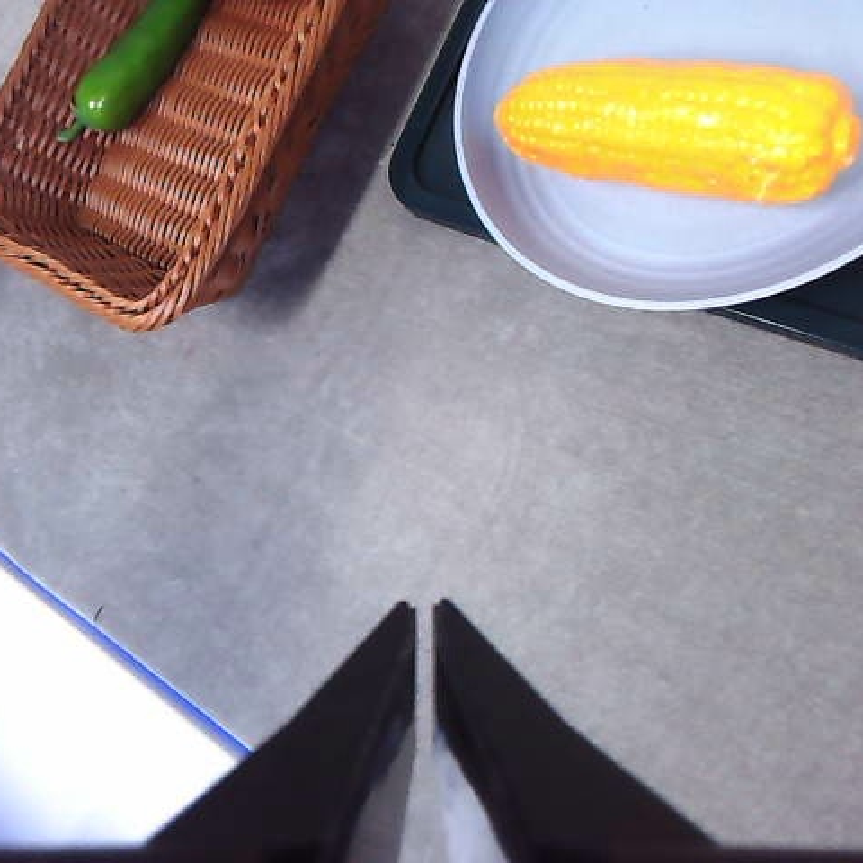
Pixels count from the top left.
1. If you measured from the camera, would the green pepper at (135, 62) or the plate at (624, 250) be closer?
The plate.
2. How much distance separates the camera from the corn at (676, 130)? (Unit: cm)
28.4 cm.
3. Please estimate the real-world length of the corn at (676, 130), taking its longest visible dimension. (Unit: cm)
13.5 cm.
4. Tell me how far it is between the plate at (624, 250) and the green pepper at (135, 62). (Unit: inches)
11.5 in.
